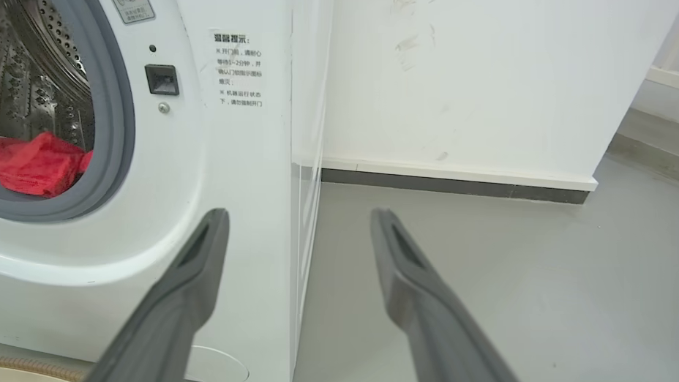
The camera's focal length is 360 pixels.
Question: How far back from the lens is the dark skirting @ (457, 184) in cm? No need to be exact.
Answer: 99 cm.

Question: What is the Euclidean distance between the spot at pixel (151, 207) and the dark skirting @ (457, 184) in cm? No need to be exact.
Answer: 82 cm.

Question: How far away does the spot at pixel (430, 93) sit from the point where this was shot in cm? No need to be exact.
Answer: 85 cm.

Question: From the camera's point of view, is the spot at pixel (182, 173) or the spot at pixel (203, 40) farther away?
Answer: The spot at pixel (182, 173).

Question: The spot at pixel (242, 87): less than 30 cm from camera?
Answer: Yes.

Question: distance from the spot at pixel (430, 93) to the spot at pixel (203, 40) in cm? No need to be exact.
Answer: 71 cm.

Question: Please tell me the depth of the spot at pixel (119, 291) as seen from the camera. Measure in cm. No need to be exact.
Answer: 38 cm.

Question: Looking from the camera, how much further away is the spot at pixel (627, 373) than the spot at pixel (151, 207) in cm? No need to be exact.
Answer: 29 cm.

